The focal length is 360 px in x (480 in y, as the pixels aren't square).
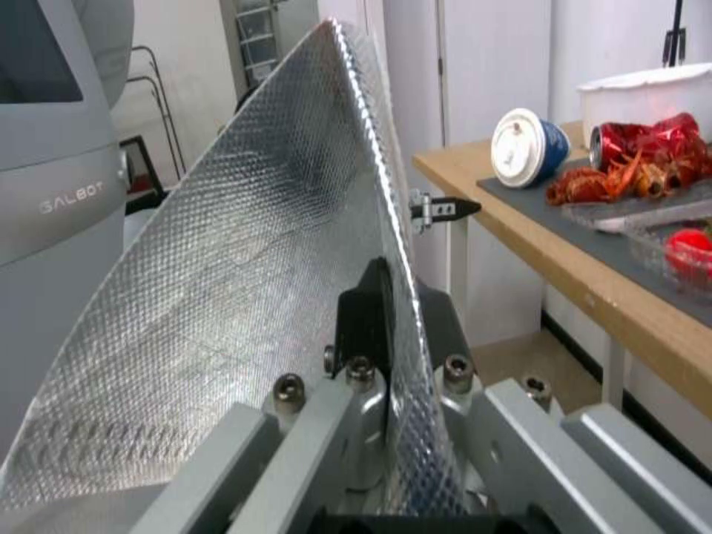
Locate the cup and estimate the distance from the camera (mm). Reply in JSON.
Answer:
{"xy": [527, 147], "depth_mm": 510}

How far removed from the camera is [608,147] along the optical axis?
1.686 feet

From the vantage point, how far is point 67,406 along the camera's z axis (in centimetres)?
15.2

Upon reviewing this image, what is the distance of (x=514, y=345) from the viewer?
4.809ft

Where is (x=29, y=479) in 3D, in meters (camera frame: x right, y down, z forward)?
(-0.134, 0.065, 0.148)

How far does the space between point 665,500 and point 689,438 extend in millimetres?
1248

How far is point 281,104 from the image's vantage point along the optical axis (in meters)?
0.151

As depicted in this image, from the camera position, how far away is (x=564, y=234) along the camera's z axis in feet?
1.280

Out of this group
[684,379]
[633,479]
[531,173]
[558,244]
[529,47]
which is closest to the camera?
[633,479]

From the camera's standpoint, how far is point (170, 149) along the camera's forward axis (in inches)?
117.48

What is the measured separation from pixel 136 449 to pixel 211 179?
9.7cm

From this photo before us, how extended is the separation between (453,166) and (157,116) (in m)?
2.921

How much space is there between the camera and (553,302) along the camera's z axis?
1.436 meters

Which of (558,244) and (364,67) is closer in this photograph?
(364,67)

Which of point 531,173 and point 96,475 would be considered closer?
point 96,475

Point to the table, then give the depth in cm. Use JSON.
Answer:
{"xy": [594, 268], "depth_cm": 32.2}

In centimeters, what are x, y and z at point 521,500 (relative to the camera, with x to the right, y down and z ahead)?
(3.4, 3.5, 7.3)

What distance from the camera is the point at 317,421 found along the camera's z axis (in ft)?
0.252

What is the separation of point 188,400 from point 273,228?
0.239 ft
